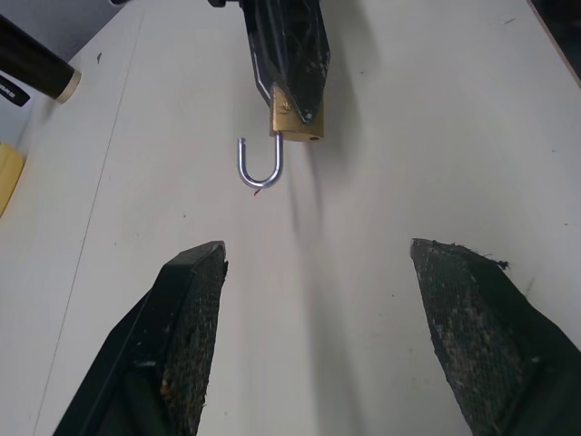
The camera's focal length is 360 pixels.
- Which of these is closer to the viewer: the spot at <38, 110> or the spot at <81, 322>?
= spot at <81, 322>
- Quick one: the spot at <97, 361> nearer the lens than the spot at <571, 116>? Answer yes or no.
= yes
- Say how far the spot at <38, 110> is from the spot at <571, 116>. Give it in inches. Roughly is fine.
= 30
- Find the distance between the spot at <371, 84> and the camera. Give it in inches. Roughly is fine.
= 8
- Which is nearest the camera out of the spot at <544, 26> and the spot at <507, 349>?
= spot at <507, 349>
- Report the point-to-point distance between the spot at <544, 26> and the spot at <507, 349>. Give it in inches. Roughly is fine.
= 6
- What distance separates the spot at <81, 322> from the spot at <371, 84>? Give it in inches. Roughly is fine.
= 11
